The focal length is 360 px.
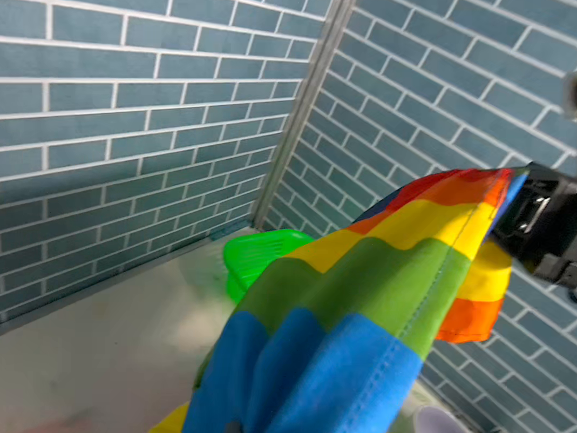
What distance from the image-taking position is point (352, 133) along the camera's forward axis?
2.794 ft

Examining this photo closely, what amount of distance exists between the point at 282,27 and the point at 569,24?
455 millimetres

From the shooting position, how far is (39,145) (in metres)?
0.438

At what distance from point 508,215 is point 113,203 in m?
0.566

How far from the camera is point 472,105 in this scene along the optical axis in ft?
2.326

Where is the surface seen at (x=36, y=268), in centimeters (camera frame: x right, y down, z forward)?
(-41.2, 7.8, 54.9)

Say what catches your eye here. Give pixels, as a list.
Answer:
- blue cloth (336, 346)

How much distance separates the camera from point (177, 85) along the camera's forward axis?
0.568 meters

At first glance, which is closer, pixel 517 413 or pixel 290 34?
pixel 290 34

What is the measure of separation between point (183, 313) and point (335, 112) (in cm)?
53.7

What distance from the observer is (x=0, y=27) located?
0.334 meters

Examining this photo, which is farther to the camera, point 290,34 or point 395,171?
point 395,171

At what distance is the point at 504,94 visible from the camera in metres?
0.679

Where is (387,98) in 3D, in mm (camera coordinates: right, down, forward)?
(201, -228, 787)

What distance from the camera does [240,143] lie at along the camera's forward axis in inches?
31.80

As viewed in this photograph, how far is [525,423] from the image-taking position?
0.791m

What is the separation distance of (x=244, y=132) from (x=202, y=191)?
0.157m

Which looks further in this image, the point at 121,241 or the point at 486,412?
the point at 486,412
